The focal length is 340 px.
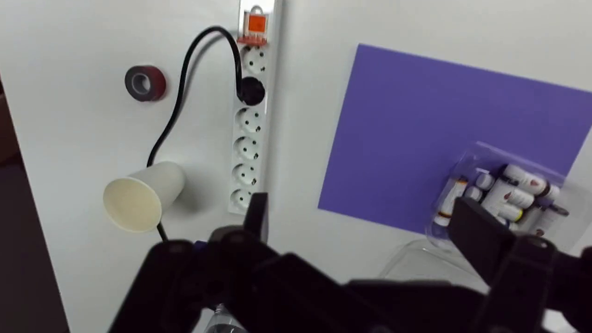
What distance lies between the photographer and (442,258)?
0.553 meters

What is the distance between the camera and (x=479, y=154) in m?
0.487

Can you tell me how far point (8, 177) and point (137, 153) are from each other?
0.999 m

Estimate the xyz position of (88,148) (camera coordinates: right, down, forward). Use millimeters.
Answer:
(-350, -30, 576)

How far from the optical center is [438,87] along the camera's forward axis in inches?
18.32

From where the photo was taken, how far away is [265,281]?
9.1cm

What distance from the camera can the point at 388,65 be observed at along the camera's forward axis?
1.523 ft

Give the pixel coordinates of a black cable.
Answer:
(177, 107)

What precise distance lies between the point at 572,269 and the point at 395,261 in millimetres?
480

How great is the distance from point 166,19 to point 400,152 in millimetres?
386

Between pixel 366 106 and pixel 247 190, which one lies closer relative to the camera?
pixel 366 106

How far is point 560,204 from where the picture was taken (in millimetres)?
484

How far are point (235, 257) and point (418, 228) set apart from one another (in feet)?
1.601

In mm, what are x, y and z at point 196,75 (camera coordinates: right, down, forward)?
(-147, -135, 506)

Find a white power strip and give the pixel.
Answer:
[250, 134]

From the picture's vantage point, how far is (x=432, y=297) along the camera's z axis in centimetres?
9.1

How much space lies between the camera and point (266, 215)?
5.69 inches

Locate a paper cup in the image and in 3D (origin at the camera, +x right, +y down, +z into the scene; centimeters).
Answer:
(142,197), at (-21.9, 4.4, 48.8)

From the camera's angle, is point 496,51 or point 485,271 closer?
point 485,271

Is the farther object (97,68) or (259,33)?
(97,68)
